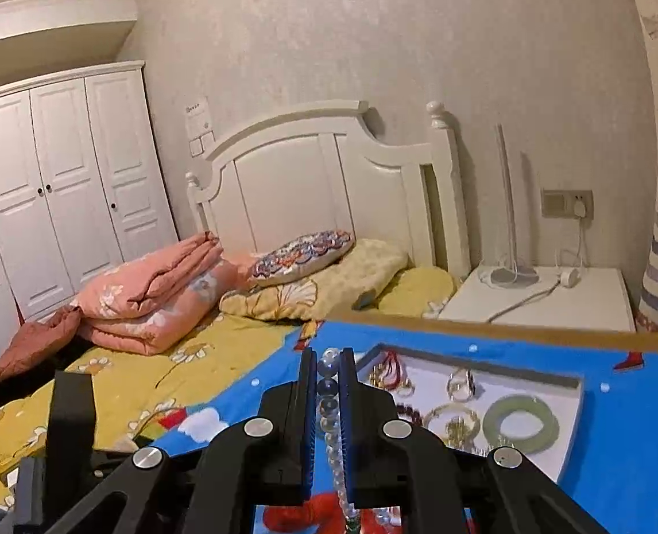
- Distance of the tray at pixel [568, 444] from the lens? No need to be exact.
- roughly 24 centimetres
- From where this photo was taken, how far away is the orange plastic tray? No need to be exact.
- can't see any orange plastic tray
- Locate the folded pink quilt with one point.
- [152, 301]
